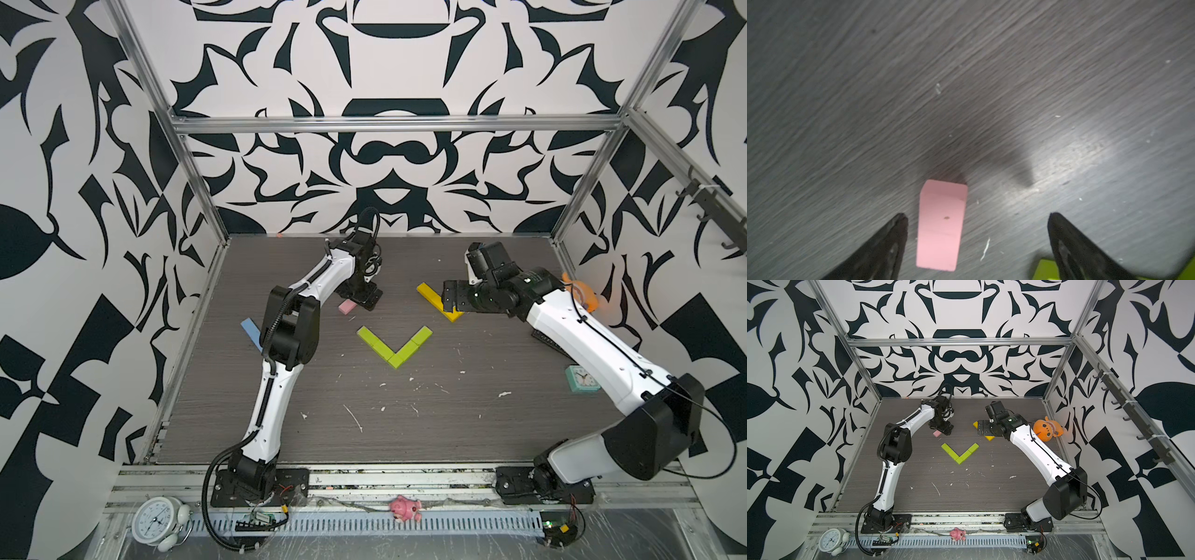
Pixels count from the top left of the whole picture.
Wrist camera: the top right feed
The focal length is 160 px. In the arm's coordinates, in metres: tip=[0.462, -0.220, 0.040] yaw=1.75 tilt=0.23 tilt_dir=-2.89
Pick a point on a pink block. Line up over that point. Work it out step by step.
Pink block: pixel (941, 228)
Going straight down, the gripper lands at: (975, 203)
Error right in the image ≈ -0.021 m
Error up in the image ≈ -0.004 m
Image right, in the arm's axes = (cos(yaw), sin(yaw)) = (cos(1.75), sin(1.75)) = (-0.178, 0.984)
Image up, in the arm's axes = (-sin(yaw), cos(yaw)) = (-0.984, -0.178)
Move = error right · image right + error up · image up = -0.021 · (-0.178, 0.984) + (-0.004) · (-0.984, -0.178) = (0.008, -0.020) m
Goal = tip + move = (0.462, -0.220) + (0.008, -0.020) = (0.470, -0.240) m
Length of the move = √(0.008² + (-0.020)²) = 0.022 m
Already lined up (within 0.02 m)? 0.022 ≥ 0.02, so no
